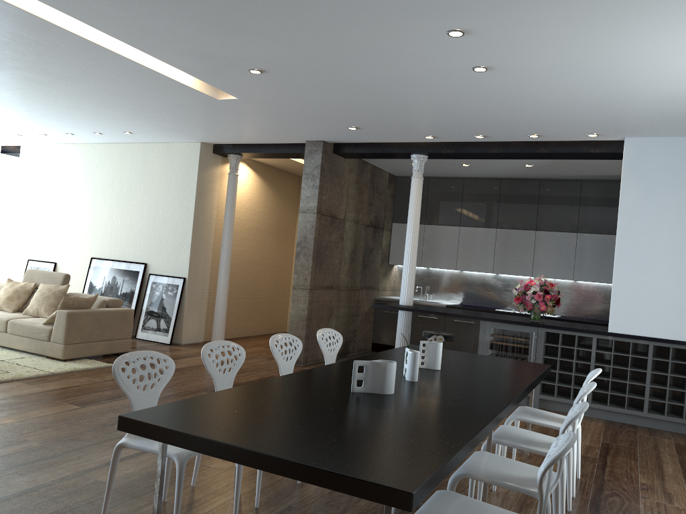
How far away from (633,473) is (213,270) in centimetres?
648

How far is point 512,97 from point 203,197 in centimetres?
513

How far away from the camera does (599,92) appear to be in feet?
16.1

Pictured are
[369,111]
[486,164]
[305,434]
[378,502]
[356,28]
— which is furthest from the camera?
[486,164]

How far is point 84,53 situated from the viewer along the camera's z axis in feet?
16.8

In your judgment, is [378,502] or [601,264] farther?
[601,264]

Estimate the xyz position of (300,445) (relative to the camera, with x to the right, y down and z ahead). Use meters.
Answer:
(-0.15, 0.67, 2.11)

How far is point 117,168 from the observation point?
9.44m

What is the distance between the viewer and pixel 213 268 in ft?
30.2

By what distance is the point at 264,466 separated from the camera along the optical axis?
1.99 metres

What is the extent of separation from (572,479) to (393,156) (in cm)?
498

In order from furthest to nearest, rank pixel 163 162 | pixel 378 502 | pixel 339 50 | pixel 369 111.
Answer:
pixel 163 162 > pixel 369 111 > pixel 339 50 > pixel 378 502

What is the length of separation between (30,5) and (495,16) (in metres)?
3.28

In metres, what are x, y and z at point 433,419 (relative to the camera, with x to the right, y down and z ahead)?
(0.40, 0.73, 2.66)

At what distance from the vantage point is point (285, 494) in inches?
138

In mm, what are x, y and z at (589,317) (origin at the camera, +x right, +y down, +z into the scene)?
(3785, 932, 9133)

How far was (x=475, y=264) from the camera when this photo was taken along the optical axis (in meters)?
9.57

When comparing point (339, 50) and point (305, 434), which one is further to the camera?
point (339, 50)

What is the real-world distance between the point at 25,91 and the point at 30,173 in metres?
4.18

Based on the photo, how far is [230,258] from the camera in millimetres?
9020

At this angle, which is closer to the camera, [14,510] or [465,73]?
[14,510]

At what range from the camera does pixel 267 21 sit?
4.06 metres

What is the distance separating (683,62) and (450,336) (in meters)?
3.73
